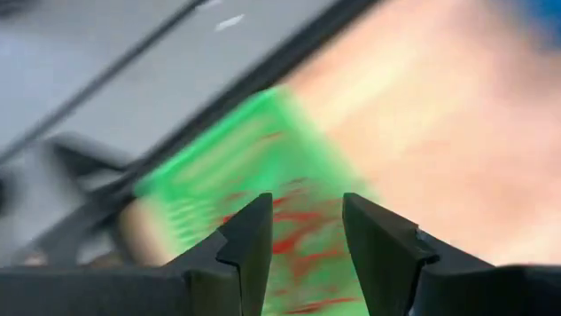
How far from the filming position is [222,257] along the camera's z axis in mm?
60

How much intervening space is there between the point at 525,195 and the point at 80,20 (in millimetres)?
1943

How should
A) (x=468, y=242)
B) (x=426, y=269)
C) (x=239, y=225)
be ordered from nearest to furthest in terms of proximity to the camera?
(x=426, y=269), (x=239, y=225), (x=468, y=242)

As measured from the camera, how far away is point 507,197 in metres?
0.196

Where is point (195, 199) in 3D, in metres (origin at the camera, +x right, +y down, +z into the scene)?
(-0.066, 0.032, 0.222)

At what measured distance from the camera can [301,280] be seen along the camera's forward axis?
20.8 centimetres

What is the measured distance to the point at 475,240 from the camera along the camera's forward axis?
19.3 centimetres

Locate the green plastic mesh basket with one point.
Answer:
(240, 189)

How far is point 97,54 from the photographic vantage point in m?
1.421

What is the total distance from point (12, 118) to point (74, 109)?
33.9 cm

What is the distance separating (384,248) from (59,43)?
1.946 m

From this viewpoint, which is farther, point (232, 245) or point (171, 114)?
point (171, 114)

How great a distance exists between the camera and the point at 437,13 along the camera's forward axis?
0.244 metres

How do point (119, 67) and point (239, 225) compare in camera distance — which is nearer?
point (239, 225)

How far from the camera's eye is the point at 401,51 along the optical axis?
0.241m

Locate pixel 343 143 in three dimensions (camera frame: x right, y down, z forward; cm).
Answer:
(5.1, -1.2, 23.1)

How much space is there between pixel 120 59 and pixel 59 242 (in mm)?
1389

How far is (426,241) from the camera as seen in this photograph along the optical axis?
6.8 centimetres
